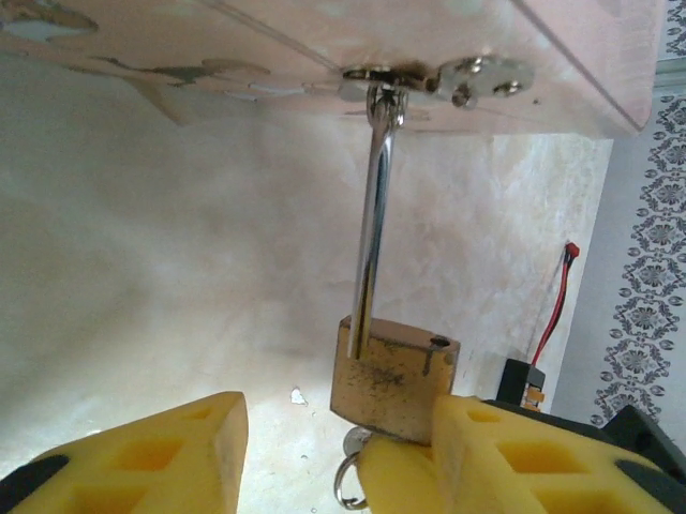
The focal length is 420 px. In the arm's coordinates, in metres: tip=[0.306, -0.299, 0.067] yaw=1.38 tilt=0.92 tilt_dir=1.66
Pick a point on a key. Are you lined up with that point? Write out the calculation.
Key: at (356, 442)
Where the gripper would land if it went straight down: (202, 349)
Error right in the image ~ 0.017 m
Error up in the image ~ -0.021 m
Image right, in the arm's axes = (cos(yaw), sin(yaw)) = (cos(1.38), sin(1.38)) = (0.190, 0.982)
Image up, in the arm's axes = (-sin(yaw), cos(yaw)) = (-0.982, 0.190)
Move = error right * image right + error up * image up = 0.017 * (0.190, 0.982) + (-0.021) * (-0.982, 0.190) = (0.024, 0.013) m
Target = tip + move = (0.306, -0.299) + (0.024, 0.013) = (0.330, -0.286) m
Distance to move = sqrt(0.024**2 + 0.013**2) = 0.027 m
Lined up (within 0.02 m)? 0.027 >= 0.02, so no
